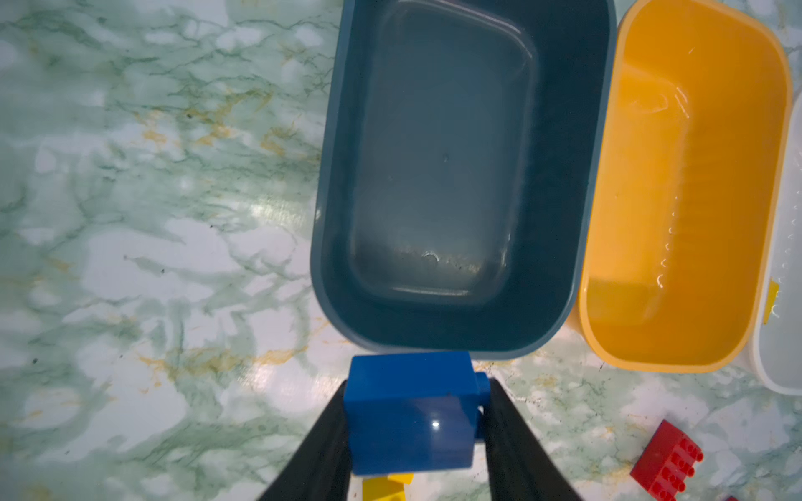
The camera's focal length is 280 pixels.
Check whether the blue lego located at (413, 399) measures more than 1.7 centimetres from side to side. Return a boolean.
True
